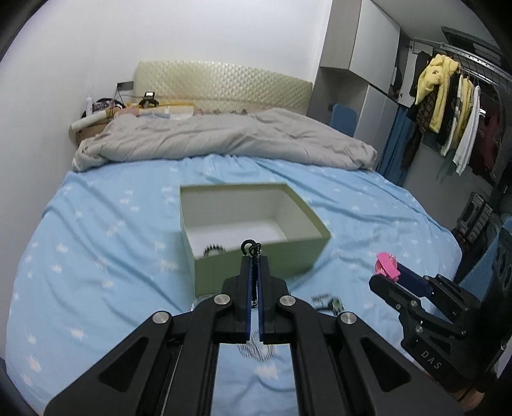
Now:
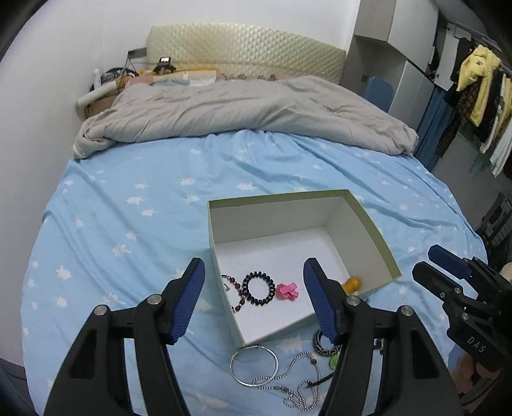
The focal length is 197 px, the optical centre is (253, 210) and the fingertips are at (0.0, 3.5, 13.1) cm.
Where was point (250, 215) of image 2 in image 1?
[210, 201]
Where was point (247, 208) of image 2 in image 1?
[208, 195]
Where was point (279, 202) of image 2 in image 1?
[232, 192]
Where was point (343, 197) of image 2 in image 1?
[284, 191]
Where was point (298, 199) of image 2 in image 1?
[247, 190]
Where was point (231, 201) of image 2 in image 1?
[195, 188]
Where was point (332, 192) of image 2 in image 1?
[273, 185]
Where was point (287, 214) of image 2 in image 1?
[238, 203]
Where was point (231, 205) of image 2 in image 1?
[195, 192]
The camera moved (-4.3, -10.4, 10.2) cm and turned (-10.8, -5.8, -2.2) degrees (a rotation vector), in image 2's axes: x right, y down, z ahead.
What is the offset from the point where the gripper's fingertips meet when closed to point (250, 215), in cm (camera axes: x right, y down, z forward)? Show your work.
Same point in image 1: (210, 201)
Lens distortion: small
Without the rotation = (210, 201) rotated by (10.8, 5.8, 2.2) degrees = (231, 162)
Parallax in y = 162 - 215 = -53 px
Pixels from centre = 162 - 210 = -48 px
Depth = (focal length * move down - pixels from centre * move ahead) / parallax = (197 * (-10.4) - (-48) * 10.2) / (-53) = (-2048.8 - (-489.6)) / (-53) = -1559.2 / (-53) = 29.4 cm
Right of the camera: about -0.4 cm
Down from the camera: about 0.6 cm
Offset = (right, down, depth) - fingertips = (-0.4, 0.6, 29.4) - (0.0, 3.5, 13.1) = (-0.4, -2.9, 16.3) cm
Would the fingertips close on that exact spot? no
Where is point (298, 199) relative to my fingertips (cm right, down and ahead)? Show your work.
Same point in image 1: (247, 190)
Lens distortion: small
Without the rotation = (247, 190) rotated by (10.8, 5.8, 2.2) degrees = (269, 151)
Parallax in y = 151 - 199 = -48 px
Pixels from centre = 151 - 210 = -59 px
Depth = (focal length * move down - pixels from centre * move ahead) / parallax = (197 * (-10.4) - (-59) * 10.2) / (-48) = (-2048.8 - (-601.8)) / (-48) = -1447 / (-48) = 30.1 cm
Right of the camera: about 7.0 cm
Down from the camera: about -1.8 cm
Offset = (right, down, depth) - fingertips = (7.0, -1.8, 30.1) - (0.0, 3.5, 13.1) = (7.0, -5.3, 17.0) cm
Would the fingertips close on that exact spot? no
